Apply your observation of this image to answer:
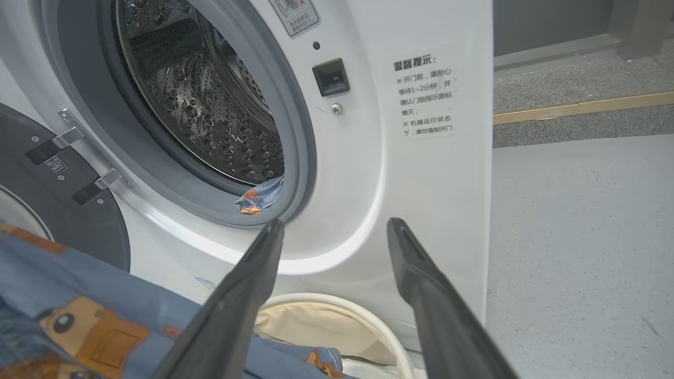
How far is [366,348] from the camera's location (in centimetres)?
42.1

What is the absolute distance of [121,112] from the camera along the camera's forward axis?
389 mm

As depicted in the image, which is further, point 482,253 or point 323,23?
point 482,253

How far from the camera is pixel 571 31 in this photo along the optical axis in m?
0.910

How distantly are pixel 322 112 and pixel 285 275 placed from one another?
0.957 ft

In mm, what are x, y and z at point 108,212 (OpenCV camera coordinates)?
(-387, 7, 432)

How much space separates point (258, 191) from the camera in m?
0.429

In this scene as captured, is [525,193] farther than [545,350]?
Yes

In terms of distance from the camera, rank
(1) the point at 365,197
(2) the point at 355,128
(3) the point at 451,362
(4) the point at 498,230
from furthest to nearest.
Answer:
1. (4) the point at 498,230
2. (1) the point at 365,197
3. (2) the point at 355,128
4. (3) the point at 451,362

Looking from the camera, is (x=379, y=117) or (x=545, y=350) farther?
(x=545, y=350)

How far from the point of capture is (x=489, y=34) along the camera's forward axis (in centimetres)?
13.3

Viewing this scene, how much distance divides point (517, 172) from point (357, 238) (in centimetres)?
72.2

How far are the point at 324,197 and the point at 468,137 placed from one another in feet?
0.541

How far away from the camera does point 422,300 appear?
3.04 inches

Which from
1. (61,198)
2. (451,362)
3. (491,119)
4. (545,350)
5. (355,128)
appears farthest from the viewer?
(545,350)

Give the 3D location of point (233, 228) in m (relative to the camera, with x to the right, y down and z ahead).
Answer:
(-0.169, 0.033, 0.426)

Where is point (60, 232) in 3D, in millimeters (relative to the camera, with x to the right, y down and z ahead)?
(-416, 37, 376)

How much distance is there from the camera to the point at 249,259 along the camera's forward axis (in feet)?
0.295

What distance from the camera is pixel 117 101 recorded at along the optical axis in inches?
14.98

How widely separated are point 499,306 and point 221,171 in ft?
2.030

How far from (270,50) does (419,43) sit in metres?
0.115

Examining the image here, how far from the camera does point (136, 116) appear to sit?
0.416 metres

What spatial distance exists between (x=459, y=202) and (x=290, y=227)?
227mm
